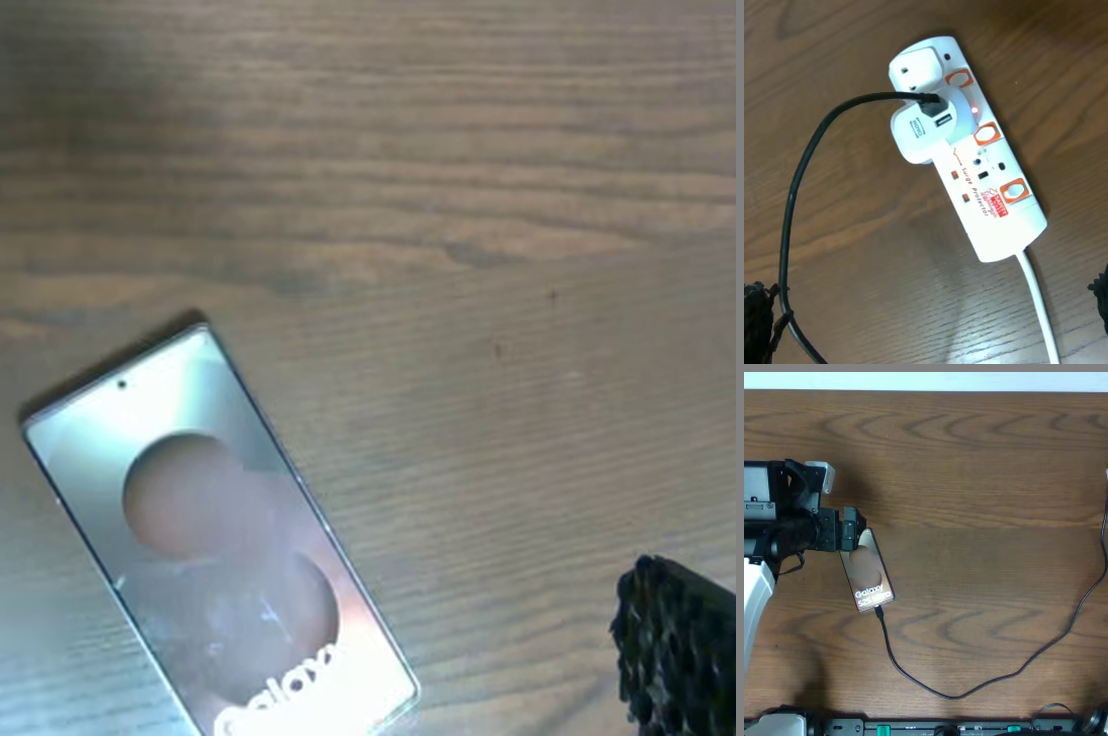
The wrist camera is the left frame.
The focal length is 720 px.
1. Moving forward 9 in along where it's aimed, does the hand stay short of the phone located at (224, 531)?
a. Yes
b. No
b. No
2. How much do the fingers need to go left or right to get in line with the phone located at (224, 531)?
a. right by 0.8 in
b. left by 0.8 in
b. left by 0.8 in
